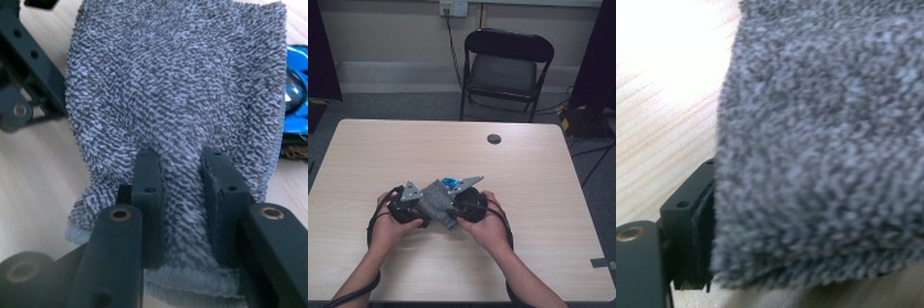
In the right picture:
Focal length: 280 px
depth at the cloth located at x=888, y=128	0.06 m
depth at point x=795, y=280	0.06 m
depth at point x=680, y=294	0.09 m
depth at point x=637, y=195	0.12 m
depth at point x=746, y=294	0.09 m
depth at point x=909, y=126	0.06 m
